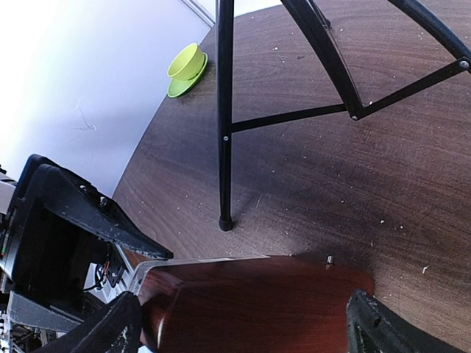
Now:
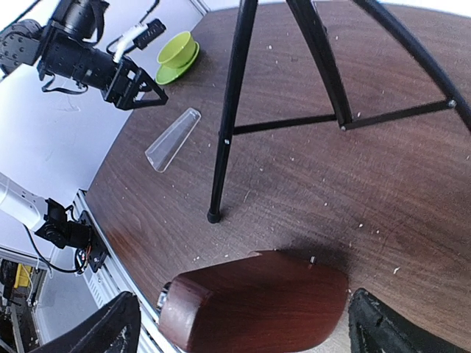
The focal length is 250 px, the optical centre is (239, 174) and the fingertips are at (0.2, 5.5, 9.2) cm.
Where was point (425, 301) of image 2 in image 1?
[460, 302]
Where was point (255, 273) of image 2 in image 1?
[251, 269]
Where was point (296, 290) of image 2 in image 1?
[300, 287]
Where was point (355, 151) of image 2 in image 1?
[370, 141]
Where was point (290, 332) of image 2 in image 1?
[301, 339]
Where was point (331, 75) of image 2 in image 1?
[329, 55]
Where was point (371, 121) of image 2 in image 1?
[382, 105]
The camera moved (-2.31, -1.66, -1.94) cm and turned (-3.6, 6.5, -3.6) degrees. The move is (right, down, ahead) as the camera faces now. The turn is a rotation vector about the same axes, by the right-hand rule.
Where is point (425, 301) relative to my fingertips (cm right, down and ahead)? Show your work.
In image 1: (460, 302)
Lens distortion: too large to triangulate
Depth ~ 18.7 cm
Right of the camera ~ 19.6 cm
Down from the camera ~ 13.2 cm
Offset = (right, down, depth) - fingertips = (19.6, 13.2, 18.7) - (0.2, 5.5, 9.2) = (19.4, 7.7, 9.5) cm
Between the fingers? no
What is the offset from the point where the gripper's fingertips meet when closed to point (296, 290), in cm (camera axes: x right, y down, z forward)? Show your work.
In image 1: (300, 287)
Lens distortion: noticeable, but triangulation still works here
With the camera's turn undone = (300, 287) rotated by (3.6, -6.5, 3.6) degrees = (263, 269)
Parallax in x = 263 - 296 = -33 px
Pixels from centre = 263 - 239 = 24 px
Depth = (focal length * move right - pixels from centre * move ahead) / parallax = (250 * (-2.31) - 24 * (-1.94)) / (-33) = (-577.5 - (-46.56)) / (-33) = -530.94 / (-33) = 16.1 cm
Right of the camera ~ 4.0 cm
Down from the camera ~ 8.1 cm
Offset = (right, down, depth) - fingertips = (4.0, 8.1, 16.1) - (0.2, 5.5, 9.2) = (3.8, 2.6, 6.9) cm
Between the fingers? no
